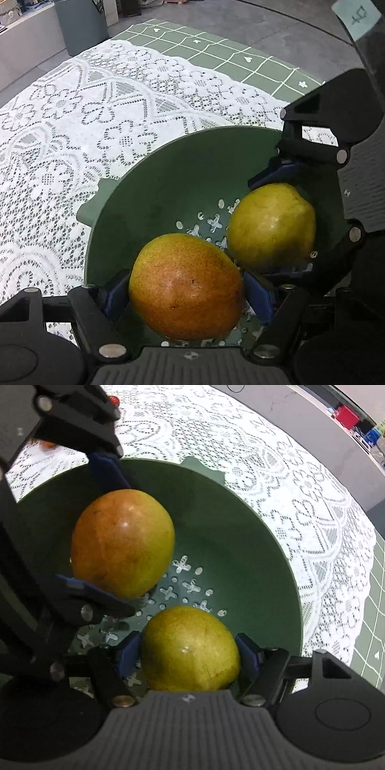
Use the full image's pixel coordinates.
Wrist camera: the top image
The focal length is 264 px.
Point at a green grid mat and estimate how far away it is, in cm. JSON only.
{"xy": [224, 55], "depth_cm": 37.5}
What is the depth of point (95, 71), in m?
0.349
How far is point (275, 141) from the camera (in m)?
0.182
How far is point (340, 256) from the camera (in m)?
0.111
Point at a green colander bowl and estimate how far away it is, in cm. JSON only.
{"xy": [154, 174], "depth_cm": 17.5}
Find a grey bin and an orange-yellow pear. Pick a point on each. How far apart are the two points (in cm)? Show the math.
Grey bin: pixel (82, 13), depth ≈ 91.6 cm
Orange-yellow pear: pixel (186, 287), depth ≈ 11.6 cm
Offset across the image ≈ 112.6 cm
Depth offset = 91.6 - 11.6 = 80.0 cm
Total distance = √(offset across the image² + depth offset²) = √(112.6² + 80.0²) = 138.1 cm
